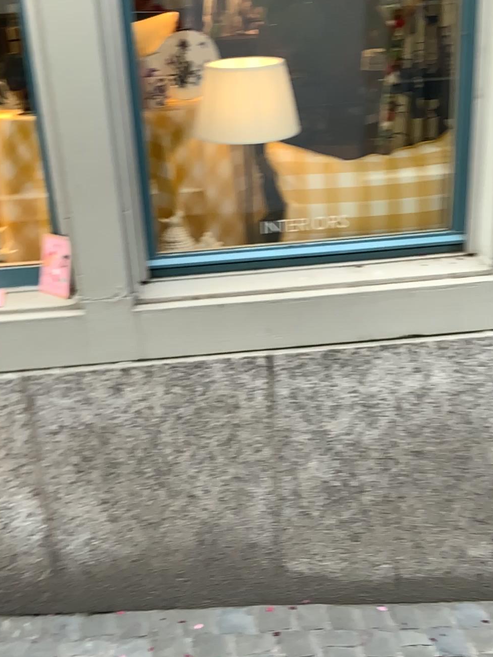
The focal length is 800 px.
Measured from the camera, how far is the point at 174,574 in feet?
7.34

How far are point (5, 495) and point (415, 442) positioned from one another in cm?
110

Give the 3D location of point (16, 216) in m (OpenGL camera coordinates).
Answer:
(-0.68, 0.33, -2.39)

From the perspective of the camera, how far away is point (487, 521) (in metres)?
2.26

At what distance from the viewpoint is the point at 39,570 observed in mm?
2199

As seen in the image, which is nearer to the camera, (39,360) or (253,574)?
(39,360)

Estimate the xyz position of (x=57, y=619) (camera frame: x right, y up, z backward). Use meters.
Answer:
(-0.52, -0.80, -2.20)

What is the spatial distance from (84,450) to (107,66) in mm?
954

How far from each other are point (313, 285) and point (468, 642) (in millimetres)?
1057

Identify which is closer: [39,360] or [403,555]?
[39,360]

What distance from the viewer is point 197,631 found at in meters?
2.17

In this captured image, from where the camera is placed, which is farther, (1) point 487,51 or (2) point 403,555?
(2) point 403,555

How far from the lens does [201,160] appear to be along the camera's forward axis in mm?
2264

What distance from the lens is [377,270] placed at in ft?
6.89

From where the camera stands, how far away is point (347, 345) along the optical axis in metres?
2.05

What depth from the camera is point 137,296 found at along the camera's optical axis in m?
1.98

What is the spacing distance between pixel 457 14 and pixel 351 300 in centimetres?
84

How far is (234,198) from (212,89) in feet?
1.22

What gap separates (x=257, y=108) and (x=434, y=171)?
513 mm

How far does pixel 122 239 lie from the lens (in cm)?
190

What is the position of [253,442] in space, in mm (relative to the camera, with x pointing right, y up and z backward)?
(19, -301, -2116)
